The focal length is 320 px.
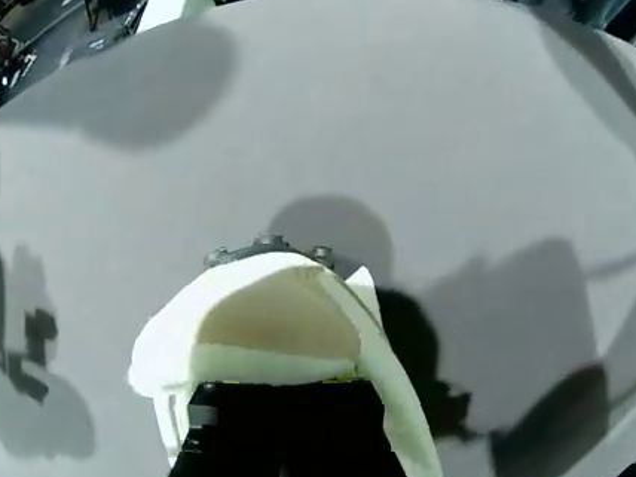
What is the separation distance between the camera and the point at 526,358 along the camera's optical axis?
155 mm

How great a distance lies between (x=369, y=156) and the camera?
0.18 metres

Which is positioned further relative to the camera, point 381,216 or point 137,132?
point 137,132

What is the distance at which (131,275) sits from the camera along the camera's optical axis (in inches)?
7.10

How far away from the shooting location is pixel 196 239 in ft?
0.59

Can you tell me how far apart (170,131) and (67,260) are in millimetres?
129

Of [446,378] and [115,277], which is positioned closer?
[446,378]

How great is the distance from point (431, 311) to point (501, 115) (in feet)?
0.47

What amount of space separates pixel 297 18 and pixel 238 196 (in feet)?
0.52

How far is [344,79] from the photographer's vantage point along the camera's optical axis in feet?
0.64

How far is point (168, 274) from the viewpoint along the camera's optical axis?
0.18 m

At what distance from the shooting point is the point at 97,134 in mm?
204

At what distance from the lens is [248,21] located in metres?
0.21

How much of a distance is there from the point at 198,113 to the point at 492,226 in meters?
0.21

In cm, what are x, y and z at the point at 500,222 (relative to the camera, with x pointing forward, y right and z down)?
(17.1, 11.3, -1.0)

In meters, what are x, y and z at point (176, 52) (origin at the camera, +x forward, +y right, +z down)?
(0.212, -0.117, -0.158)

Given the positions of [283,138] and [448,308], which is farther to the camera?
[283,138]

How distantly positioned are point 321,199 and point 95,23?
2.23 m

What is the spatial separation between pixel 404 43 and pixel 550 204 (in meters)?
0.15

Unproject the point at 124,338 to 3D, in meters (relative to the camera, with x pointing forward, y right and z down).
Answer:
(0.173, -0.128, 0.067)

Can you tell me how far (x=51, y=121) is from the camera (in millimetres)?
215
